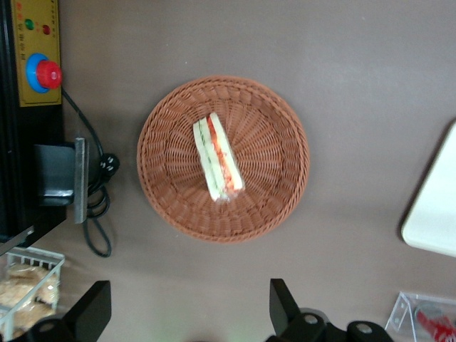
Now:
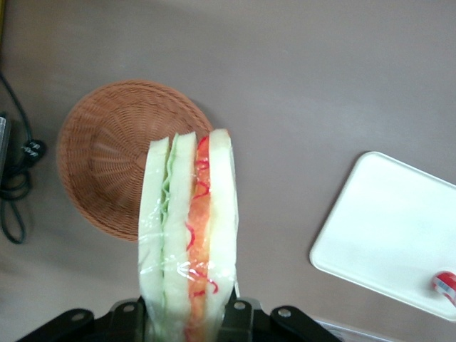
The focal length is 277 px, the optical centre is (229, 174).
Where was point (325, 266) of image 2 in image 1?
[418, 241]
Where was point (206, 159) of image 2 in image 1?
moved
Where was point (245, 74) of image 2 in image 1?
[321, 51]
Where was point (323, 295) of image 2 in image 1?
[415, 270]
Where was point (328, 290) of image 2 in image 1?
[420, 264]
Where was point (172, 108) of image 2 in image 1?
[248, 101]
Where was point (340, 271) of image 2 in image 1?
[434, 244]
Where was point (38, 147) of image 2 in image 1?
[112, 160]
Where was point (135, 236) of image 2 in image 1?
[225, 237]
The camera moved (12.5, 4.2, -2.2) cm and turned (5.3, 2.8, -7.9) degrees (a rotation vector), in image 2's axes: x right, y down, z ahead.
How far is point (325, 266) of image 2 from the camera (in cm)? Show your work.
Same point in image 1: (418, 241)
Lens distortion: small
Without the rotation = (418, 241) rotated by (-5.3, -2.8, 7.9) degrees = (392, 291)
Disparity in x = 392 - 325 = 67 px
Pixels from centre = 392 - 229 = 163 px
Depth = (focal length * move right - pixels from centre * move ahead) / disparity = (277 * 12.5 - 163 * (-2.2)) / 67 = (3462.5 - (-358.6)) / 67 = 3821.1 / 67 = 57.0 cm
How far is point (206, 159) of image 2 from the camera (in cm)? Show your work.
Same point in image 1: it moved, so can't triangulate
Depth ≈ 15.3 cm
